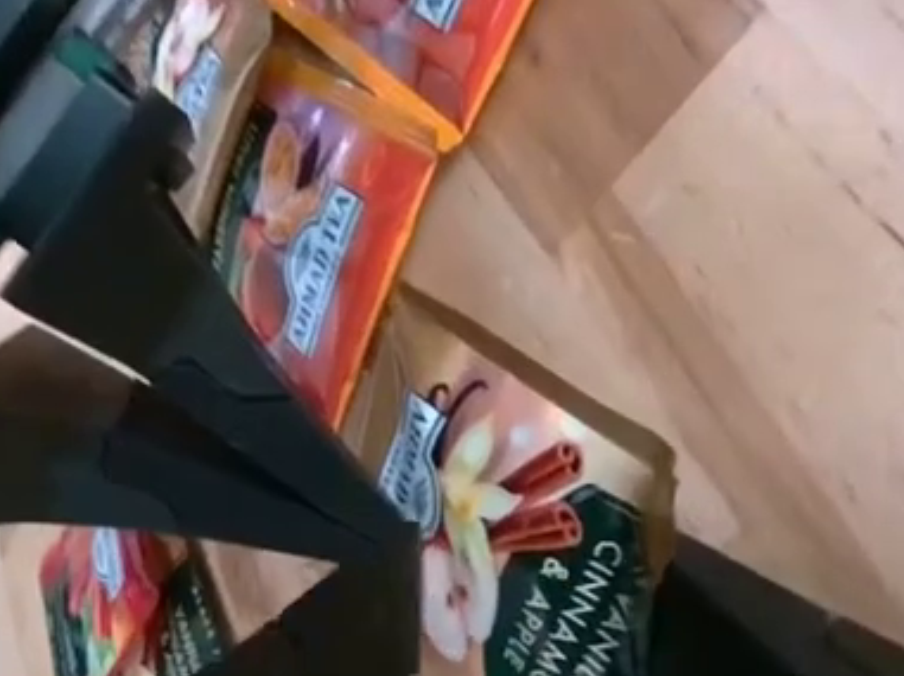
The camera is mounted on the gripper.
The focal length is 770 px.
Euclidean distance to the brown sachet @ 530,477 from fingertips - 0.011 m
